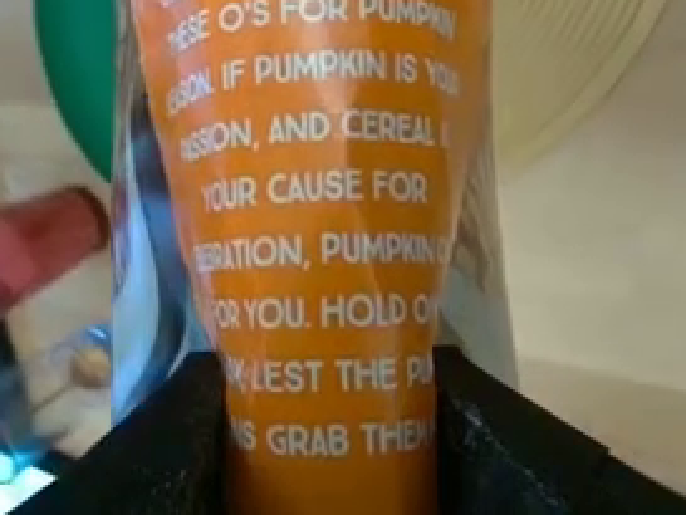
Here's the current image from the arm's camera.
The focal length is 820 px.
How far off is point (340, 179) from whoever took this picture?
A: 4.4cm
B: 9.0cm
B
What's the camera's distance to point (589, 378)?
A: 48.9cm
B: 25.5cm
A
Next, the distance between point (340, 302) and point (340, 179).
1.3cm
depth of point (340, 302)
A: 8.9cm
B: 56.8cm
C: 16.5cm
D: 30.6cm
A
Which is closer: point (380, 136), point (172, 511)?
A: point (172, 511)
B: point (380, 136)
A
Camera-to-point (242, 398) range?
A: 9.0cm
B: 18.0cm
A
